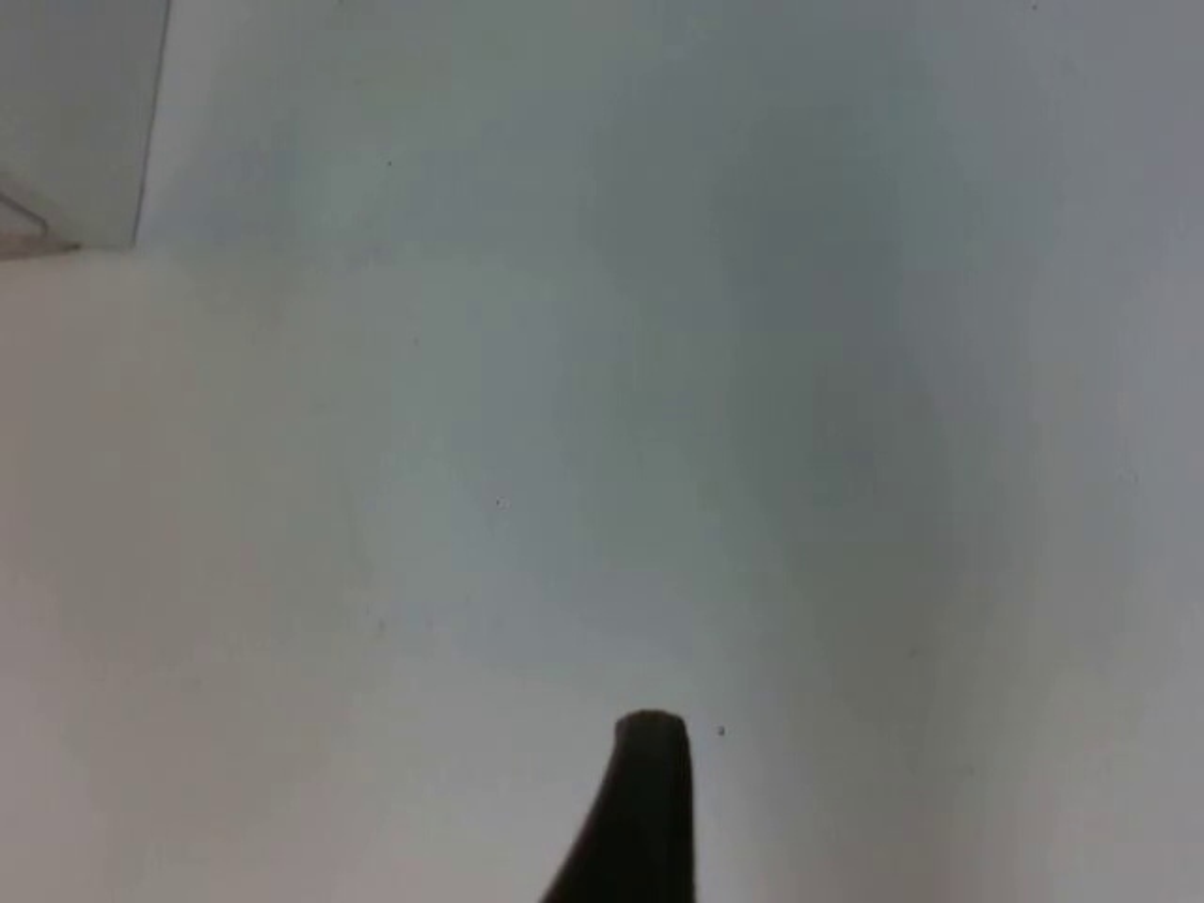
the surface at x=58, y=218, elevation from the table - 3.3 cm.
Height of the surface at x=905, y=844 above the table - 0.0 cm.
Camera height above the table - 36.8 cm.
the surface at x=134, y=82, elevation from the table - 1.8 cm.
